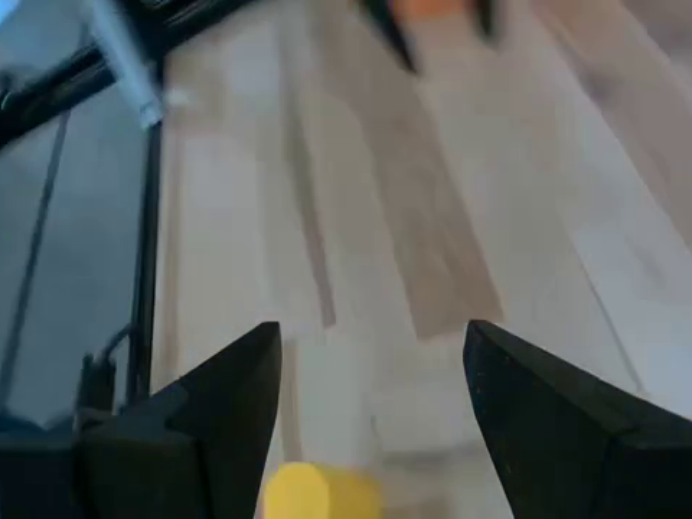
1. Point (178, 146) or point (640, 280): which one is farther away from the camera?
point (178, 146)
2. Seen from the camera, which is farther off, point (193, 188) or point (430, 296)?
point (193, 188)
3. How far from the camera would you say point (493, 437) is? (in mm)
around 90mm
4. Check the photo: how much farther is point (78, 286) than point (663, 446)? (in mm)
around 1690mm
